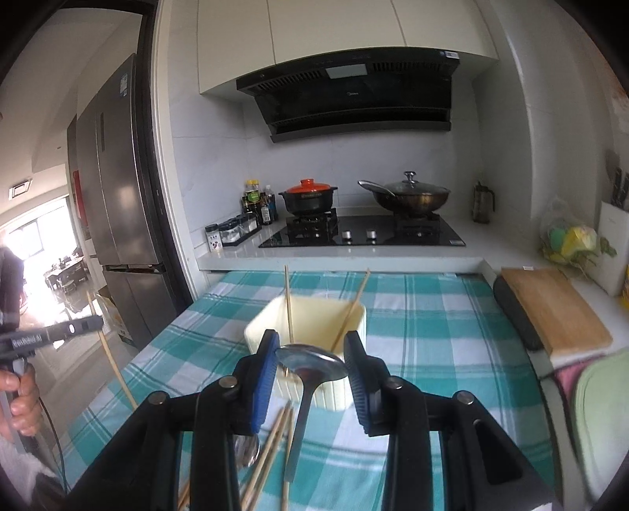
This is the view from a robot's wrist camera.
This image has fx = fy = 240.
depth reading for the table at <432, 314>: 50.6 cm
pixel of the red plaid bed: no red plaid bed in view
white counter pixel: <337, 256>
black extractor hood position in the image: <354, 102>
pixel of the steel fridge: <114, 204>
